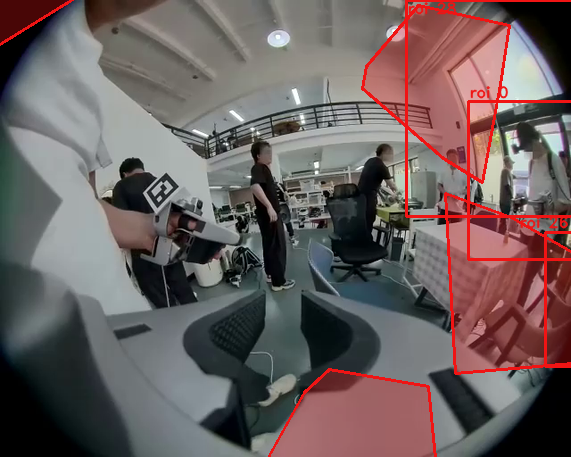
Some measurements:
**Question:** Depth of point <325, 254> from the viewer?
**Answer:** 0.84 m

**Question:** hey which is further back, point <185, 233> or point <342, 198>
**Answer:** point <342, 198>

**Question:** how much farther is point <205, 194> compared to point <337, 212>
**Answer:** 0.78 m

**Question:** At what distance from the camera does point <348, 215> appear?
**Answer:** 1.53 m

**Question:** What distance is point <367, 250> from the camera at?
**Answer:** 1.28 m

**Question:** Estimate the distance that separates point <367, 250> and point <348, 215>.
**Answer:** 0.47 m

